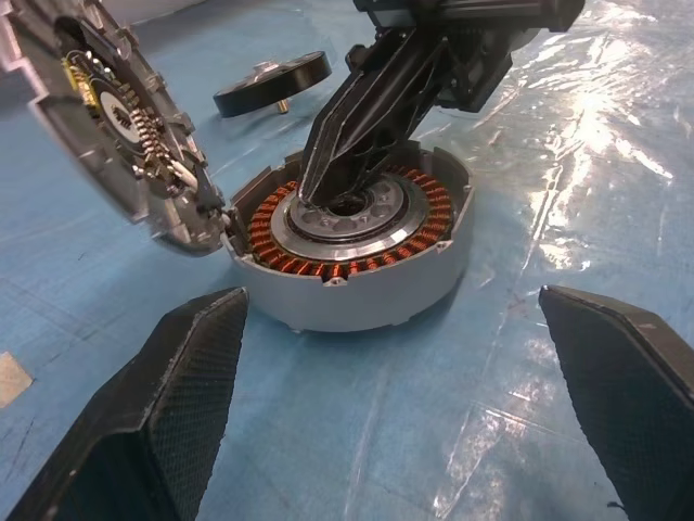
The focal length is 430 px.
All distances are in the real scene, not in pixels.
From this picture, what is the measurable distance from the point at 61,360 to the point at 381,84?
0.497 ft

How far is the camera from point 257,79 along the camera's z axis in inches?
10.26

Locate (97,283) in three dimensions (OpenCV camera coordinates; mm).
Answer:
(-110, 10, 183)

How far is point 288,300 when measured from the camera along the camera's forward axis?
0.128 meters

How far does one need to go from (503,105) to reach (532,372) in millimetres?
189

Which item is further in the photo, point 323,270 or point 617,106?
point 617,106

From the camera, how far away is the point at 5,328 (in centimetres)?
17.0

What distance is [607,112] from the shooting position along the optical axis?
0.781 feet

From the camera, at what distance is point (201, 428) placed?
0.074 m

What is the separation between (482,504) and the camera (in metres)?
0.102

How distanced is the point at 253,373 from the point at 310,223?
53 mm

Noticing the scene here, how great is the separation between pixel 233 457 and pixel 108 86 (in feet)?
0.352

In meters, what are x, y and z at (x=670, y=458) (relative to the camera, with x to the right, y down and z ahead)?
(0.047, 0.029, 0.061)

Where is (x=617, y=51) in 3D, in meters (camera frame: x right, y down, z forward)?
(0.191, -0.150, 0.301)

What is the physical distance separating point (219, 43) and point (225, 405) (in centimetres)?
45.6

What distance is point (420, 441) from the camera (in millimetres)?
115

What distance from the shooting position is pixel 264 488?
4.36 inches

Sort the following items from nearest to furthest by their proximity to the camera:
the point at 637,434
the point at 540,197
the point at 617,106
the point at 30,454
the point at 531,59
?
the point at 637,434, the point at 30,454, the point at 540,197, the point at 617,106, the point at 531,59

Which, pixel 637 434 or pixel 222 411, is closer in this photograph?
pixel 637 434

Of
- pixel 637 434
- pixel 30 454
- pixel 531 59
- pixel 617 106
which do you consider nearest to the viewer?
pixel 637 434

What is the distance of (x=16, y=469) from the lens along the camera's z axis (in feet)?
0.406

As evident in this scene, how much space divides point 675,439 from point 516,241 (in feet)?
0.376

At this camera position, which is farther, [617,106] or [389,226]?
[617,106]
